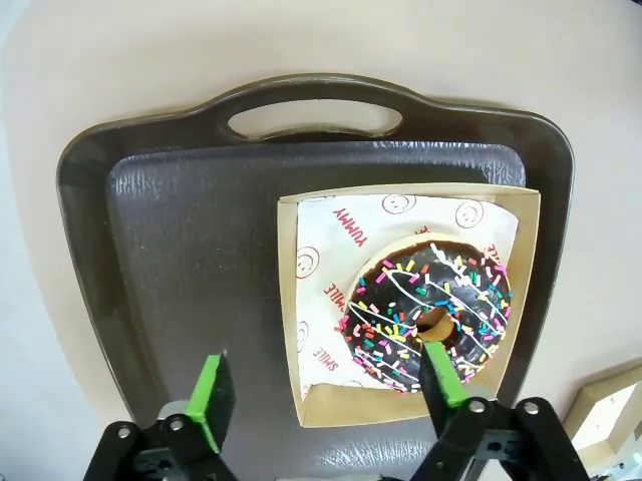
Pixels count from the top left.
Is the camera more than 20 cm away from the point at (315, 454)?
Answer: Yes.
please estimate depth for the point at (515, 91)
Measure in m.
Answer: 0.176
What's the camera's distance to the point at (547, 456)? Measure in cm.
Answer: 6.7
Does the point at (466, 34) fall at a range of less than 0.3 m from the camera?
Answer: Yes.
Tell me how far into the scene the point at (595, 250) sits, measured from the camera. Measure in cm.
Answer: 21.4
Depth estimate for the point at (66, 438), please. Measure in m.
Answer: 0.280
